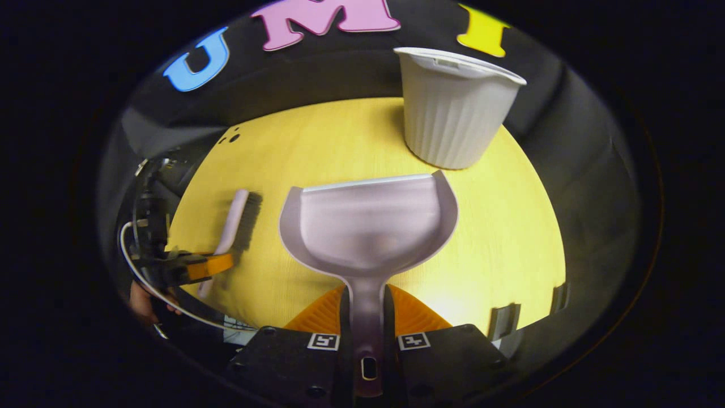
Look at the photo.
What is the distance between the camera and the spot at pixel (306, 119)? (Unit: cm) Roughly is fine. Along the camera's viewing axis, the spot at pixel (306, 119) is 51 centimetres out.
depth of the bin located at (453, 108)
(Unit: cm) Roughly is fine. The bin located at (453, 108) lies at roughly 20 centimetres from the camera.
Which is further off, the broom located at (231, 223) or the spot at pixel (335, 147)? Looking at the broom located at (231, 223) and the spot at pixel (335, 147), the one further back is the spot at pixel (335, 147).
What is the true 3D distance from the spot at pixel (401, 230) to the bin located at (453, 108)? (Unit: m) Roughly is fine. In the real scene, the spot at pixel (401, 230) and the bin located at (453, 108) are separated by 0.22 metres, point to point.
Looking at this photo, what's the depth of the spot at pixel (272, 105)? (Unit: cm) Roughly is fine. From where the picture was taken, the spot at pixel (272, 105) is about 51 centimetres away.
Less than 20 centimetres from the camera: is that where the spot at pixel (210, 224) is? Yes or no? no
